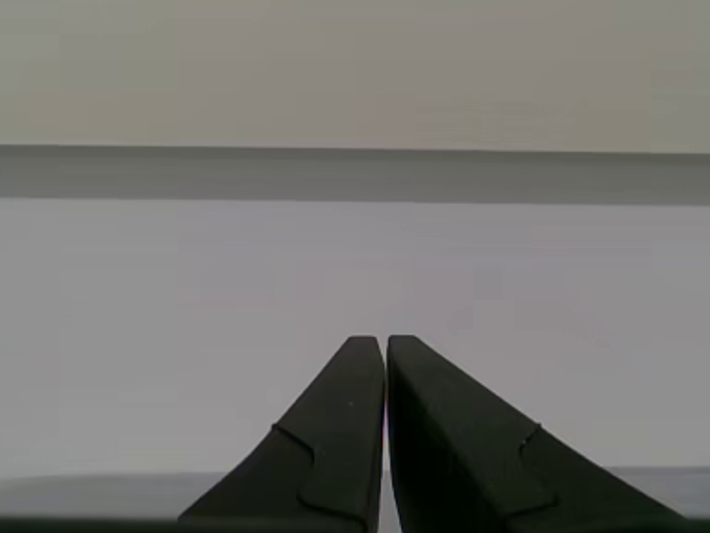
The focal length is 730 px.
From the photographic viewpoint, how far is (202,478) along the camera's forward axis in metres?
0.594

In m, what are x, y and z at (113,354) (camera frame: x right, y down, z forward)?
(-0.186, 0.068, 0.550)

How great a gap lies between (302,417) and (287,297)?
468 mm

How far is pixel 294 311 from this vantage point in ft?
1.790

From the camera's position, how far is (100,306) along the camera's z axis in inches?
21.03

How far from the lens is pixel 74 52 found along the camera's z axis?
0.429 meters

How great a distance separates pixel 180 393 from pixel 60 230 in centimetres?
15.6

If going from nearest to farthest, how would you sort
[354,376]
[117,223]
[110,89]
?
[354,376]
[110,89]
[117,223]

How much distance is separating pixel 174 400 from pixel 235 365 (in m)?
0.058

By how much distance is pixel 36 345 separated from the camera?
0.543m

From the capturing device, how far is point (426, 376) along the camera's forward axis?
90 millimetres

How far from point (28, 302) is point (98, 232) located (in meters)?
0.080

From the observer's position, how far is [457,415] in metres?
0.078

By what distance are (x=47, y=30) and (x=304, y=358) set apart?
0.292 meters

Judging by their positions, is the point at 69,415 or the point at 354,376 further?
the point at 69,415

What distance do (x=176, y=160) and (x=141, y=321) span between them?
5.06 inches

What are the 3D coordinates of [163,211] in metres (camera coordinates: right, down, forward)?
(-0.137, -0.039, 0.512)

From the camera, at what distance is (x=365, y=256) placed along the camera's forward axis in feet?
1.750

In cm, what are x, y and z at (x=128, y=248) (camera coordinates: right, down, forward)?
(-16.5, -1.3, 52.0)

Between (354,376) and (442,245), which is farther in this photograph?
(442,245)

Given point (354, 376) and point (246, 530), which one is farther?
point (354, 376)

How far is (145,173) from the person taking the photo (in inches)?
19.67

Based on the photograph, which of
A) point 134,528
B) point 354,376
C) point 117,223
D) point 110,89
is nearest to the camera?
point 134,528
